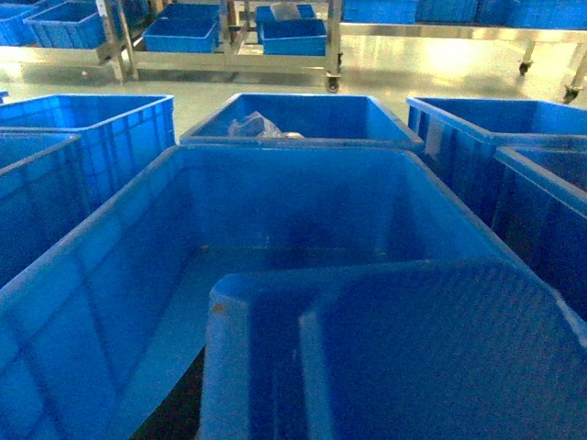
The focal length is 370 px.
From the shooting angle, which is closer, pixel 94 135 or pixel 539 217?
pixel 539 217

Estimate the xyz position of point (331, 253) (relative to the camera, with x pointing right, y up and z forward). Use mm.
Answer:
(43, -38, 548)

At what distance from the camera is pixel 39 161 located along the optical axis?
1.520 feet

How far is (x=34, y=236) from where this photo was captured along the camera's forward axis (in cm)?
46.2

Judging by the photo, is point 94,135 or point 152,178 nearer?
point 152,178

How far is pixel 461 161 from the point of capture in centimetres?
63.2

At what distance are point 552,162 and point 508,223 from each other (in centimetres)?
11.4

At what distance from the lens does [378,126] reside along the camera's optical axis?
78.8 centimetres

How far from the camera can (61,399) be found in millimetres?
249

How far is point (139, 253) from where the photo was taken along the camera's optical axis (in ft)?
1.200

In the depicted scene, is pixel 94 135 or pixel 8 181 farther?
pixel 94 135

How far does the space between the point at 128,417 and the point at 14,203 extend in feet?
0.937

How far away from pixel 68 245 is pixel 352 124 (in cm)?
81.0

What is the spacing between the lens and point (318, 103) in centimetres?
94.2

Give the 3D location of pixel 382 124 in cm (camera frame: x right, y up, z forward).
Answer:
(16.3, 20.9, 74.8)

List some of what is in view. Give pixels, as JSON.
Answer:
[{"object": "clear crumpled bag", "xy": [257, 126]}]

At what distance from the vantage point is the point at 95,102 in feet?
3.140

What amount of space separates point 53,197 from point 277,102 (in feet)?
1.958
